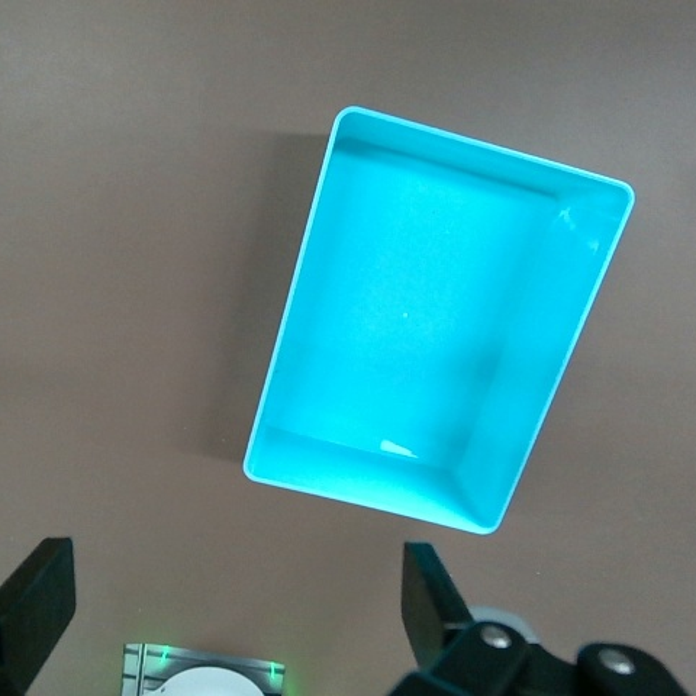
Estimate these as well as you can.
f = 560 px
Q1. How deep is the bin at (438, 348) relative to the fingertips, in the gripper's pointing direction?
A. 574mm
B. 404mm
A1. B.

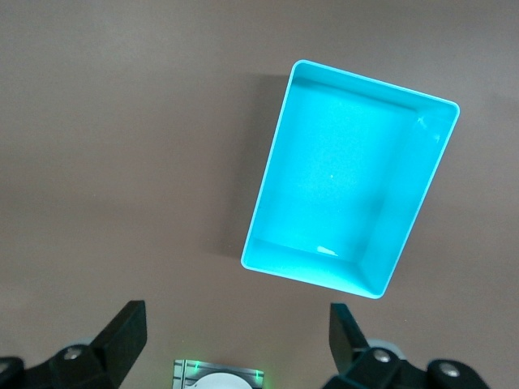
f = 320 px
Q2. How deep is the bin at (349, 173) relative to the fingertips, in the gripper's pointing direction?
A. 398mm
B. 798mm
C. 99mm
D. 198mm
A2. A.

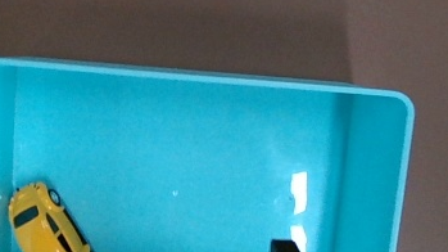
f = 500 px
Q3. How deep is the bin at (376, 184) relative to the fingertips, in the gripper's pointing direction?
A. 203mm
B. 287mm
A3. A.

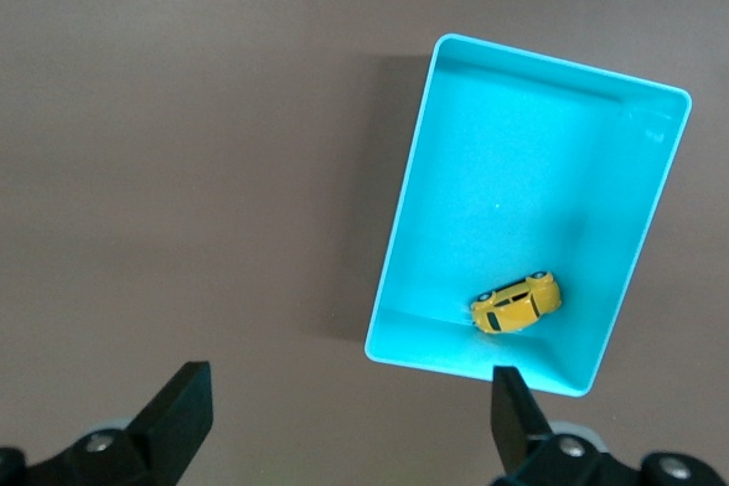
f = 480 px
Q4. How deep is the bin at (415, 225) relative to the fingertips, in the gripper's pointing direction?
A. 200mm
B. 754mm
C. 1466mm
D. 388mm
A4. D.

